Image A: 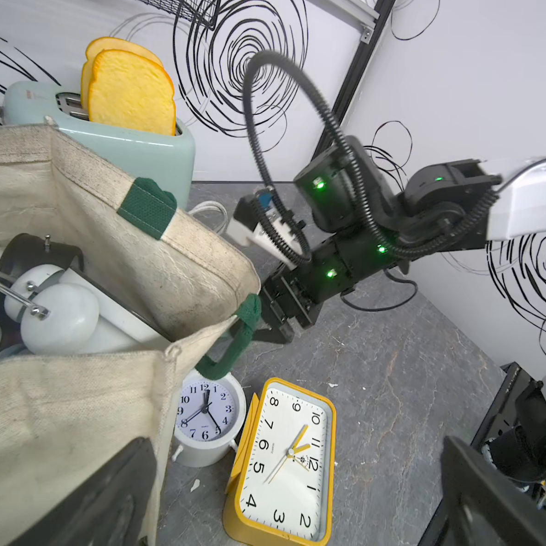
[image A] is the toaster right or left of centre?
Left
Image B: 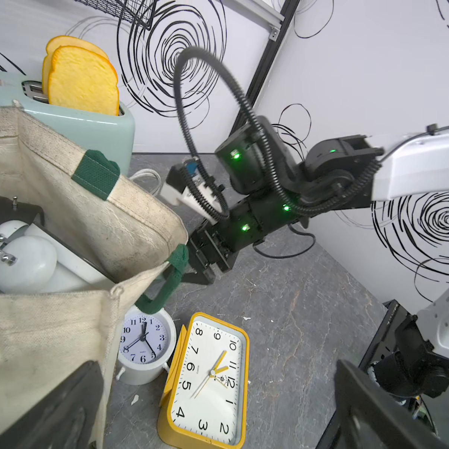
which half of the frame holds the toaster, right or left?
Left
